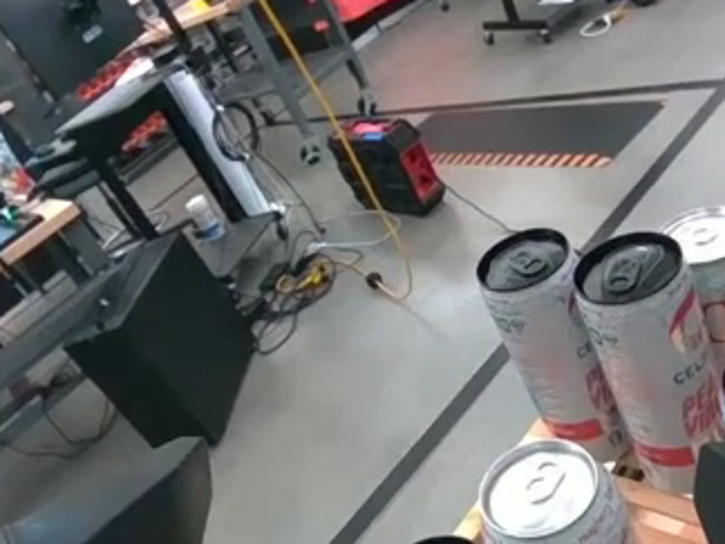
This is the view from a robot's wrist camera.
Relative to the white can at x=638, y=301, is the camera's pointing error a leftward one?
Yes.
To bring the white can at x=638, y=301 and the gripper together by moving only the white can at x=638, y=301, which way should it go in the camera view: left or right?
Left.
